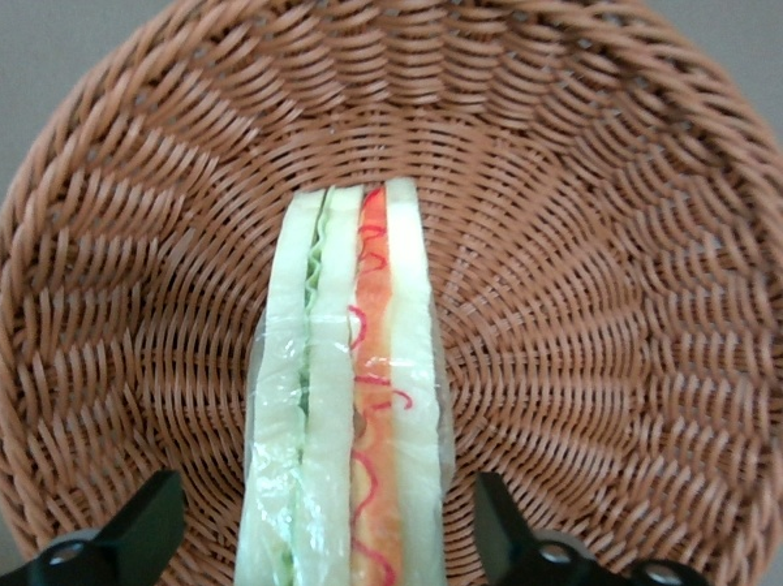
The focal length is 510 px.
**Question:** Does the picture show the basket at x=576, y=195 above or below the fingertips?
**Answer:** Above

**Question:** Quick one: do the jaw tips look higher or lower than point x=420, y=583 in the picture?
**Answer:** Higher

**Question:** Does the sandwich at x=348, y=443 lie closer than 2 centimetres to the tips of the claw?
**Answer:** No

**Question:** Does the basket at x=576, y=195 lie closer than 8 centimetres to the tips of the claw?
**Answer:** No

